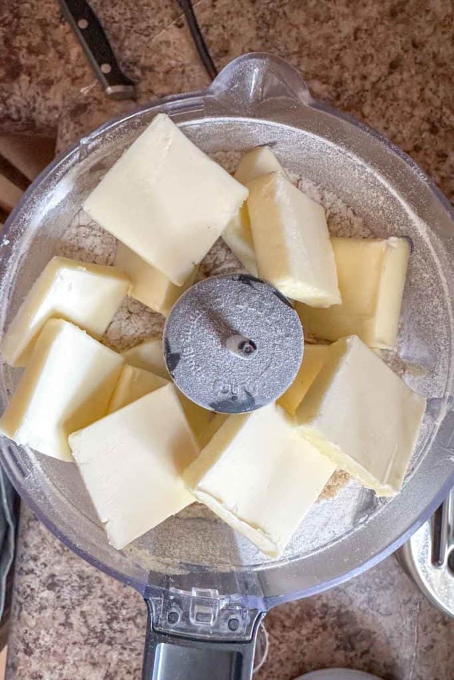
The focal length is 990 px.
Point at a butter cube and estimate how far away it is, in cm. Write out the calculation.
Location: (167, 200)
Opposite edges: (134, 142), (199, 261)
Size in the image = sqrt((199 - 134)^2 + (261 - 142)^2) = 136 px
Actual size: about 6.0 cm
Depth = focal length * actual size / size in the image = 990 * 6.0 / 136 = 43.7 cm
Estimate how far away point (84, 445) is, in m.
0.43
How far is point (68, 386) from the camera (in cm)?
44.2
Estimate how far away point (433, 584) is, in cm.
50.9
